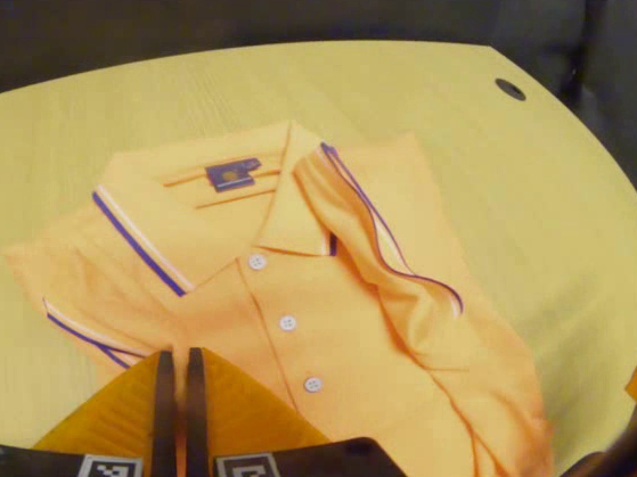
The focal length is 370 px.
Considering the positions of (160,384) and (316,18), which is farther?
(316,18)

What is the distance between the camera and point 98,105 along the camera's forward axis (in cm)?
28.6

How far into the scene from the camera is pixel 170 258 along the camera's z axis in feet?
0.694

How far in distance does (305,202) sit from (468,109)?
0.974 feet

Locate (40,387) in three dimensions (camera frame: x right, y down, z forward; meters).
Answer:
(-0.147, 0.107, 0.149)

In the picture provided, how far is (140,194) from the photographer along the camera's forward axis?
8.89 inches

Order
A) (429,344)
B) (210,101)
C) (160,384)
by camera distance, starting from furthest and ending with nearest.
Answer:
(210,101) → (429,344) → (160,384)

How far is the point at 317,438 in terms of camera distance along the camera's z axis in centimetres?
9.2

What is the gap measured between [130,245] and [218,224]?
60mm

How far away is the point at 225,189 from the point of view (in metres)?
0.249

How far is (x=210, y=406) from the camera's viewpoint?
0.104 m

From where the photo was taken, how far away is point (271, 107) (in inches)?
12.98

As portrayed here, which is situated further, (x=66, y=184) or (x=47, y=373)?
(x=66, y=184)

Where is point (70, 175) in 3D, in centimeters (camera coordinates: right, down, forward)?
(-19.5, -5.6, 23.6)

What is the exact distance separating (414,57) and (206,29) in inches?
11.44

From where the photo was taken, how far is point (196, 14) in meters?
0.328

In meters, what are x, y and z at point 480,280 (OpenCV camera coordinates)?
(0.130, 0.038, 0.263)

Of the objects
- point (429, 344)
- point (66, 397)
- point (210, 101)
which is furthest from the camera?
point (210, 101)

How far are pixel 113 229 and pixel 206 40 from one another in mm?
311

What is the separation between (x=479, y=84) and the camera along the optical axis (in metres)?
0.451

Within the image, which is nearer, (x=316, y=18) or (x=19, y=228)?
(x=19, y=228)

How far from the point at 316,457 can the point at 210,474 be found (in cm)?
2.6

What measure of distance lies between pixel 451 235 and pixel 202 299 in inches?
7.21
